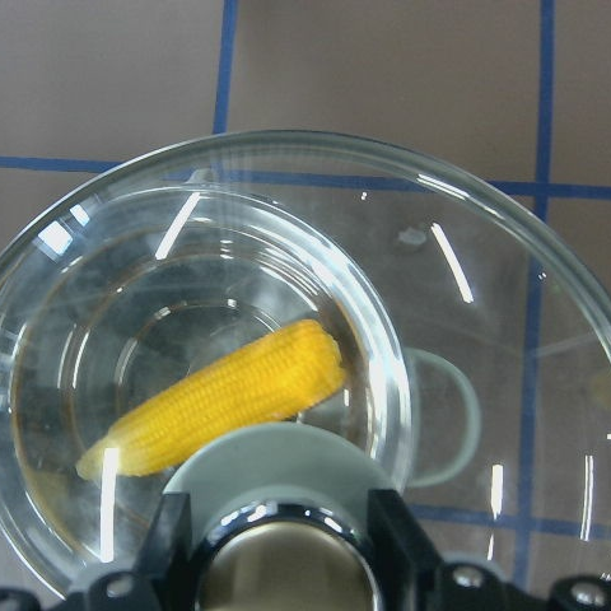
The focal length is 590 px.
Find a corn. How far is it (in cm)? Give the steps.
Position in the image: (232, 395)
Edge pixels: (79, 475), (337, 346)
Size in the image = √((337 - 79)² + (475 - 346)²) = 288 px
Actual size ≈ 14.4 cm
Distance from the camera = focal length · actual size / size in the image = 590 · 14.4 / 288 = 29.5 cm
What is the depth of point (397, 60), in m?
0.448
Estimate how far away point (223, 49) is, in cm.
46.5
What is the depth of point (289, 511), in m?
0.131
